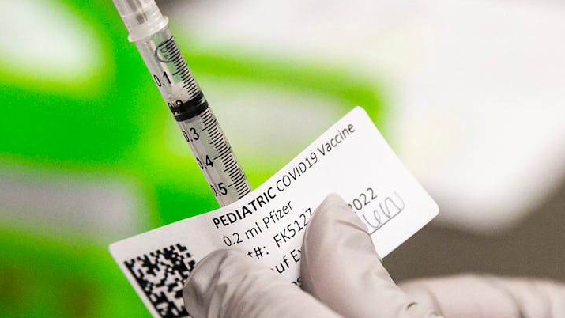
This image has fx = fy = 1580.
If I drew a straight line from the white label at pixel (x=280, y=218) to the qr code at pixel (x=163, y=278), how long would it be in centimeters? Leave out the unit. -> 2.5
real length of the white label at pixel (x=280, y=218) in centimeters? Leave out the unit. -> 5.4
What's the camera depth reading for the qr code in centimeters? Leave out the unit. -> 29.3
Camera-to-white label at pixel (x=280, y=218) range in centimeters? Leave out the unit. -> 28.9
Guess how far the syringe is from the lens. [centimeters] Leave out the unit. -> 29.0
